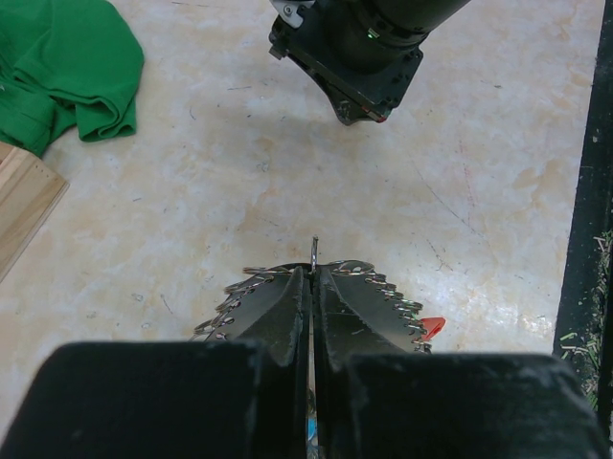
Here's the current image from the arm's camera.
The green cloth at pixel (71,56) sits 388 mm from the gripper's fingertips.
